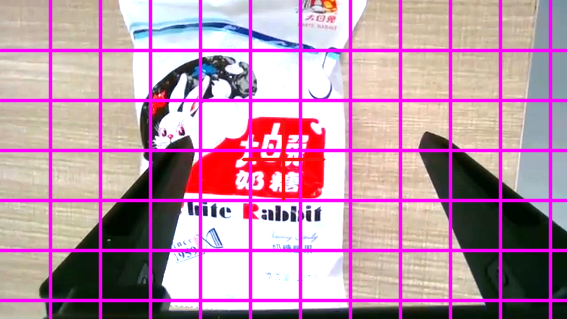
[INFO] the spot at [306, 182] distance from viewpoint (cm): 15.7
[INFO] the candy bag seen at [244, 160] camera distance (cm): 15.6
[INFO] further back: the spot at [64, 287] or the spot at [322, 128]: spot at [322, 128]
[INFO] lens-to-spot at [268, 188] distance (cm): 15.8
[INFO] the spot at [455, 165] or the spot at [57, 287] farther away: spot at [455, 165]
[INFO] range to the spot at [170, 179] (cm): 9.7
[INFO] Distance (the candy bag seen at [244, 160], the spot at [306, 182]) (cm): 3.5
